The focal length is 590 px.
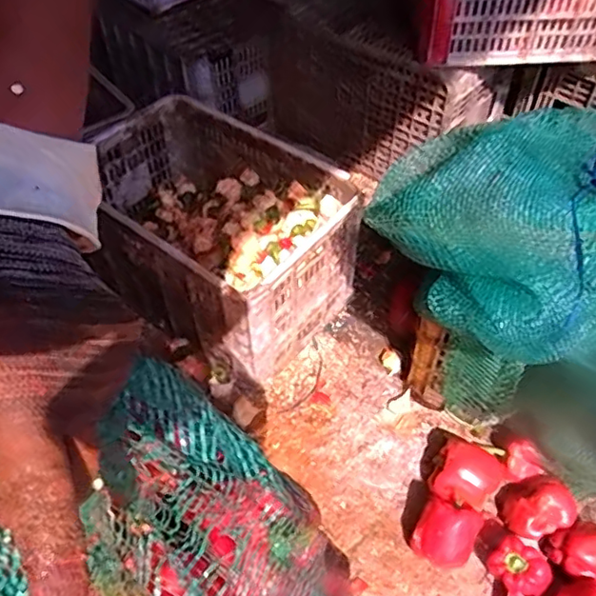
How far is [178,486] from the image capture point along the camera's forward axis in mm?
303

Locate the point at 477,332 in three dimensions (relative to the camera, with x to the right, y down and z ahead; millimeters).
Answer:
(213, 41, 697)

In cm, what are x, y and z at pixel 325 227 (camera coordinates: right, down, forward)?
(4.9, -12.8, 105.8)

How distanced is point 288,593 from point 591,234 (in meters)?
0.514

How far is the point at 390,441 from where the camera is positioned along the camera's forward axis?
1.068 m

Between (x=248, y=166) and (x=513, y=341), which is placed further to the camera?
(x=248, y=166)

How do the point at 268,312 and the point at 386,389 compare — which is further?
the point at 386,389

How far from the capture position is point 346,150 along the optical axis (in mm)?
1534

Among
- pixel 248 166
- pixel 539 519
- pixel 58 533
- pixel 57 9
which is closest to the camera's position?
pixel 58 533

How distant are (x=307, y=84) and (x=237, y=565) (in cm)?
133.0

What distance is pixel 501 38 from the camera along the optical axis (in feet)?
3.891

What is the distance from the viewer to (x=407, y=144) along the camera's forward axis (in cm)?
138.3

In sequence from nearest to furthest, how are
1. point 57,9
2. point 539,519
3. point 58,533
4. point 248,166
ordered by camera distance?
1. point 58,533
2. point 57,9
3. point 539,519
4. point 248,166

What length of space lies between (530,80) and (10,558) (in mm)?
1412

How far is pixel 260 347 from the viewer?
3.410 feet

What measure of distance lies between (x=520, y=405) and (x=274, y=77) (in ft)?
3.508

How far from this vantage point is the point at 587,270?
64.5 centimetres

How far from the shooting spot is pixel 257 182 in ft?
4.105

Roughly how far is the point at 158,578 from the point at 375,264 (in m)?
1.086

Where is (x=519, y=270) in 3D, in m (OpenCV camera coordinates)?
(0.245, -0.030, 0.651)

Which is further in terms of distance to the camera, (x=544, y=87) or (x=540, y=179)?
(x=544, y=87)

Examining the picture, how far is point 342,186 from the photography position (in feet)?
3.596

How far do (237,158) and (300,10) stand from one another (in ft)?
1.441
